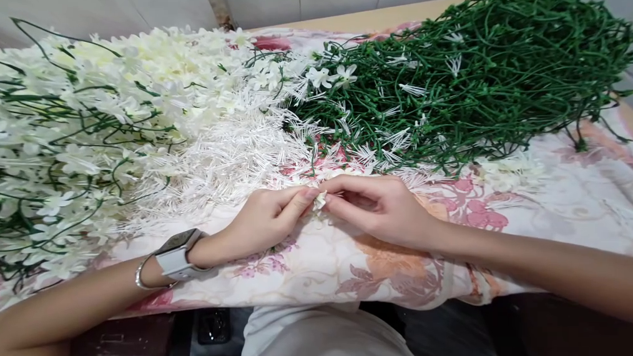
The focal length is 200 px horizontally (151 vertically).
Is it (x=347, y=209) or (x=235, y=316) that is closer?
(x=347, y=209)

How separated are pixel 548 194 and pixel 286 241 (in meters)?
0.28

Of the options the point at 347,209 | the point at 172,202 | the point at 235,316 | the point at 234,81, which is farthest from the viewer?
the point at 235,316

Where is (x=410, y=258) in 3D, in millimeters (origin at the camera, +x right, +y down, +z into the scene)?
(91, 106, 200)

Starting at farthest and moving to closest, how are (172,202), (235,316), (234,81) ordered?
(235,316)
(234,81)
(172,202)

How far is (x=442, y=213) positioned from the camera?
22.3 cm

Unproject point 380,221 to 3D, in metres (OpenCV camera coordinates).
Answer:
(0.048, 0.046, 0.156)

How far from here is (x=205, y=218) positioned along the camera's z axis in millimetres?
210

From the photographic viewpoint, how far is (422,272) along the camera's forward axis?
0.634ft

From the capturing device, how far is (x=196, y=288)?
6.82 inches

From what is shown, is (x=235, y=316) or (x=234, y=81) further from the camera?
(x=235, y=316)

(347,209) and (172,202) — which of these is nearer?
(347,209)

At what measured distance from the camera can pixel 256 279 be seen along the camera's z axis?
181 millimetres

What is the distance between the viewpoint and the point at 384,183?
16.1 cm

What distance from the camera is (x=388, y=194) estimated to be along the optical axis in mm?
158

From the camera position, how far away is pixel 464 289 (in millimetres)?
193

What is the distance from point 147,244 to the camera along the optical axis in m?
0.19

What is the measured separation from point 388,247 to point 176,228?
0.785 ft

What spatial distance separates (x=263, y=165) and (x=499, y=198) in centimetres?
26.1

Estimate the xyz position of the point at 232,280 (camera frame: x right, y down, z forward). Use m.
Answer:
(-0.087, 0.140, 0.179)

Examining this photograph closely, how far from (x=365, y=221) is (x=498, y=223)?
162 mm

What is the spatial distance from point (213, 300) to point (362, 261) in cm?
15.9

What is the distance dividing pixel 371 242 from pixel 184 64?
411 mm
